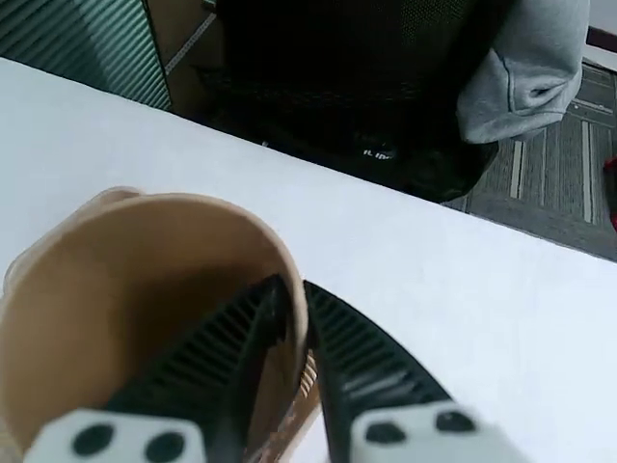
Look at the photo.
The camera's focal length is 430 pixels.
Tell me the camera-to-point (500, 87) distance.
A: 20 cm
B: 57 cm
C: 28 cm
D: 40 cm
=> B
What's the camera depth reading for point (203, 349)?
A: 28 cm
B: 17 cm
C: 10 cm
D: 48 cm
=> C
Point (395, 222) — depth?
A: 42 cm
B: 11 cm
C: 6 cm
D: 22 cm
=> A
